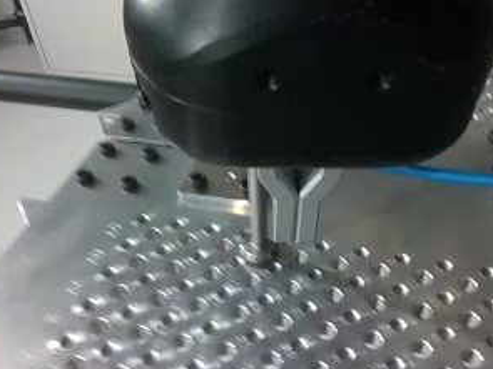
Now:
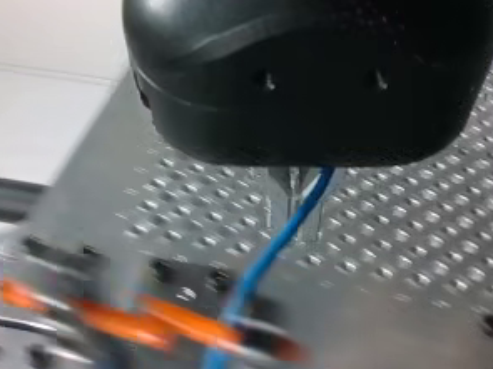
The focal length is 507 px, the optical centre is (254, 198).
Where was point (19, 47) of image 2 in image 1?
[106, 57]
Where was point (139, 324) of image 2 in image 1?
hidden
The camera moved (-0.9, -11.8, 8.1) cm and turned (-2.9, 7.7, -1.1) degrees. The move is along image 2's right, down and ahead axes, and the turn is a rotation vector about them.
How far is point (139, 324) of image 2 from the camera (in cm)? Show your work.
Same point in image 1: hidden, so can't triangulate
Depth ≈ 24.6 cm
